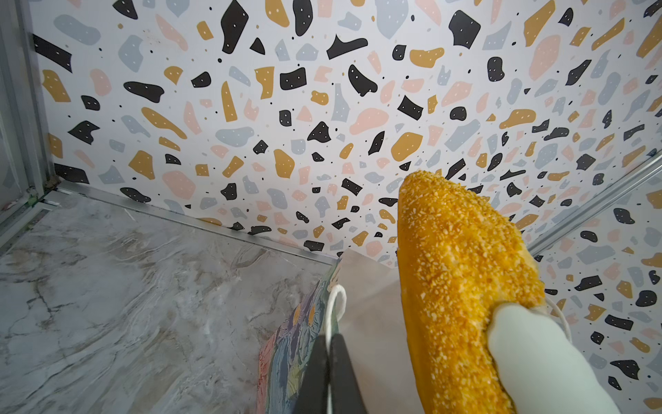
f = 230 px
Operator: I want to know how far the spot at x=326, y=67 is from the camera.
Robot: Maybe 36.7 centimeters.
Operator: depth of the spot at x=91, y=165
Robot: Roughly 40.9 centimeters.
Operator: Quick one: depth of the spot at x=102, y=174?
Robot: It's about 42.2 centimeters away.
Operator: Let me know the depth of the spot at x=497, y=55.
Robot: Around 39.6 centimeters.
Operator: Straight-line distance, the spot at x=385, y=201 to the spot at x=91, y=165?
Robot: 58.4 centimeters
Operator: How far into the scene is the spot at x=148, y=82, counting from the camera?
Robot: It's roughly 34.4 centimeters from the lens.
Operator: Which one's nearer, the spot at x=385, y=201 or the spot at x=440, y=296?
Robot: The spot at x=440, y=296 is closest.
